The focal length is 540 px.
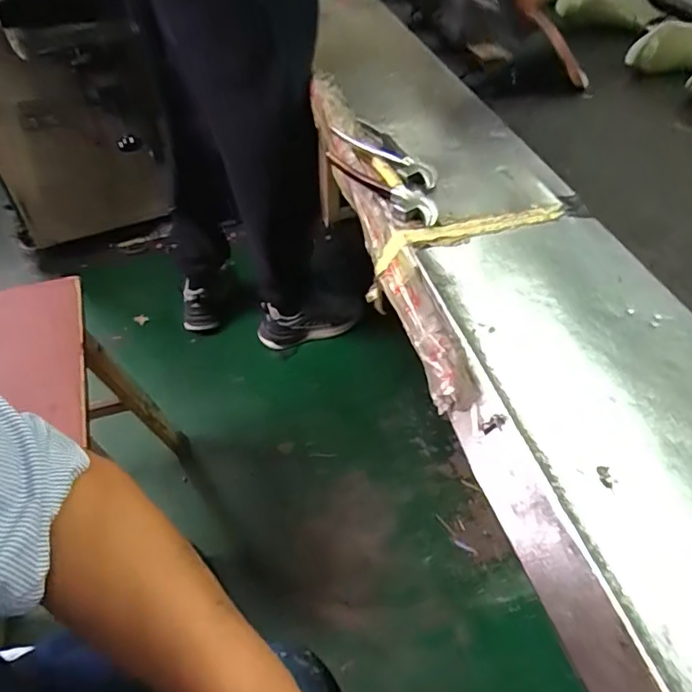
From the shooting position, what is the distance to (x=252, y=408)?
1372mm

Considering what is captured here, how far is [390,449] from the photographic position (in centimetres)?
112.9

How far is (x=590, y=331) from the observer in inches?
19.11

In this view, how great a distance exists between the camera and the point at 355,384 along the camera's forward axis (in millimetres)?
1380

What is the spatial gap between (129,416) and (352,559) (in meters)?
0.49

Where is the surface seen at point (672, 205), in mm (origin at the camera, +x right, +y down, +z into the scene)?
(382, -165, 628)

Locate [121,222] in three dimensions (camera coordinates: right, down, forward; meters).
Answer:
(-0.701, -0.385, 1.673)

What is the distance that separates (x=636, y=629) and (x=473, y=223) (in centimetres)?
40.2

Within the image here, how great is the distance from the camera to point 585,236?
57.2 centimetres

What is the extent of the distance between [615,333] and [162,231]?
4.531ft

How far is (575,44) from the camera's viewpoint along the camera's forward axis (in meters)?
1.06

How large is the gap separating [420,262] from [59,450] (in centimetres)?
36.4

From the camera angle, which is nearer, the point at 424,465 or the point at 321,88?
the point at 321,88

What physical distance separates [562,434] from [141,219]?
5.025ft

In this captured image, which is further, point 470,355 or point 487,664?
point 487,664

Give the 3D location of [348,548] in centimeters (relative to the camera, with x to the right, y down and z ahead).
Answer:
(0.5, 36.9, 98.0)

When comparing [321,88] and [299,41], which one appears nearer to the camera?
[321,88]

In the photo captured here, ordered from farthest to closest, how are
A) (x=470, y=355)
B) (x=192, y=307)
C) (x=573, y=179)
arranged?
(x=192, y=307)
(x=573, y=179)
(x=470, y=355)

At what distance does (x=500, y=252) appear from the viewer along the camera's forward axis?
0.56 metres

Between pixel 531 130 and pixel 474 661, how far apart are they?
33.06 inches

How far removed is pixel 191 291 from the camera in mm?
1317

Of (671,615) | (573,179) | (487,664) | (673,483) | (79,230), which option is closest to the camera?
(671,615)

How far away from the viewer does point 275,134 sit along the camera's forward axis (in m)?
1.16
